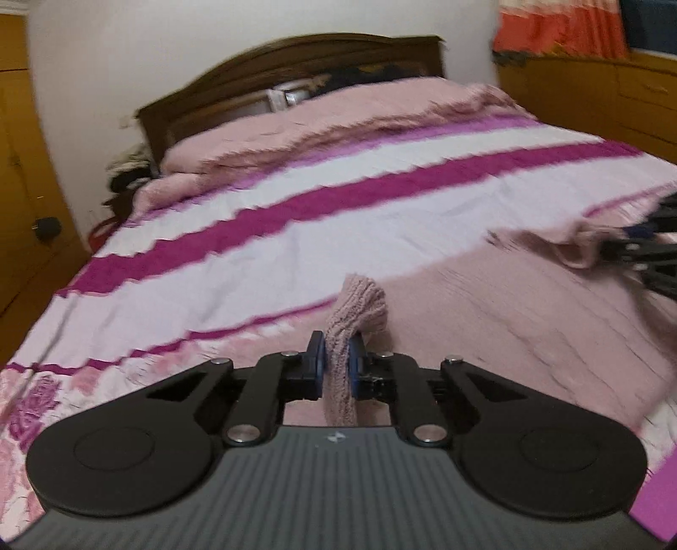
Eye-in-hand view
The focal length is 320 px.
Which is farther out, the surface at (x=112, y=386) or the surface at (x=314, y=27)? surface at (x=314, y=27)
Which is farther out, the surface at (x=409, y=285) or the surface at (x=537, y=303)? surface at (x=409, y=285)
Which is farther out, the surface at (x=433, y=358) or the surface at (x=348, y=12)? surface at (x=348, y=12)
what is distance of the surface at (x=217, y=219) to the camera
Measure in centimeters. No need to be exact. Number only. 65
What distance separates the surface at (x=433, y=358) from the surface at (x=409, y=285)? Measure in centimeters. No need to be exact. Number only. 10
